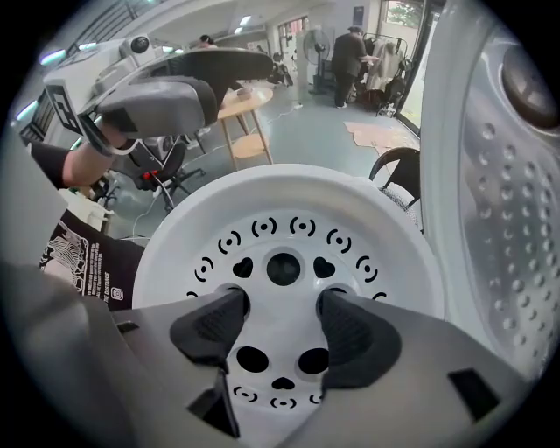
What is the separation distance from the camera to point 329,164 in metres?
1.609

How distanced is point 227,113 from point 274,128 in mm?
1610

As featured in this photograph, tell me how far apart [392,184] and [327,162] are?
1.012 m

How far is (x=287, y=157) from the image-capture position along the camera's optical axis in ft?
5.685

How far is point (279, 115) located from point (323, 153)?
1.508 m

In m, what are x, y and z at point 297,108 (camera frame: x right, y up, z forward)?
(0.343, 2.581, 2.309)

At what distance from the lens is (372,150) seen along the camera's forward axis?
164.7 cm

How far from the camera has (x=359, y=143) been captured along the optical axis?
1.700m

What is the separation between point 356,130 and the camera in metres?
1.834

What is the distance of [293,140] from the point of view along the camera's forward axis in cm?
186.4

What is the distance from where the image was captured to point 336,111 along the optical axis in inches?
84.28

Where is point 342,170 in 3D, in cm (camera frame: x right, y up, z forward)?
(77.8, 74.7, 155.4)

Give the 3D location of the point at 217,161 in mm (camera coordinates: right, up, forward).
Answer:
(-991, 1023, 1805)

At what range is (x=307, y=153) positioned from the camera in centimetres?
171.7

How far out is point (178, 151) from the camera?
1259 millimetres
